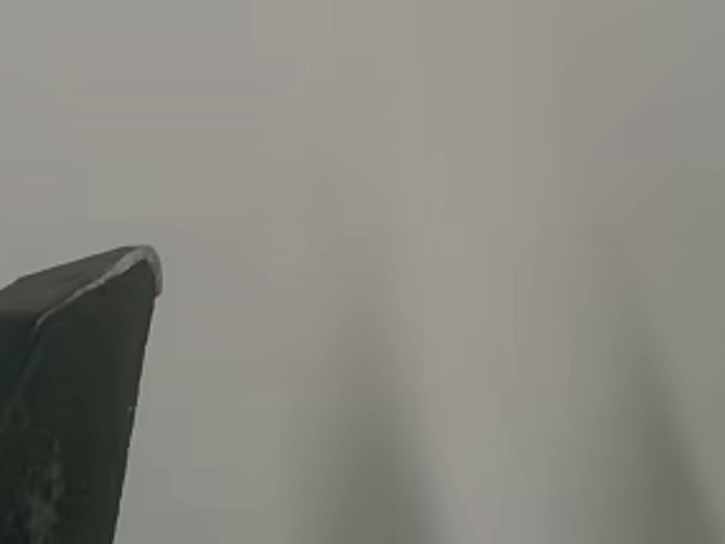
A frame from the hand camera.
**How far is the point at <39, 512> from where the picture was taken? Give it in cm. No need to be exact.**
It's about 7 cm away.

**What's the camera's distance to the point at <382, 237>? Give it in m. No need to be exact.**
0.16 m.

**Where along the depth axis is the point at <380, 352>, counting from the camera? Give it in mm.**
The point at <380, 352> sits about 157 mm away.

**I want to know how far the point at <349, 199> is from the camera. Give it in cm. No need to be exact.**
Somewhere near 17 cm.

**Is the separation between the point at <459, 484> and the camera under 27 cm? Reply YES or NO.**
YES

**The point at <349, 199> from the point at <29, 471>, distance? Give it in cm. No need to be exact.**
I get 10 cm.

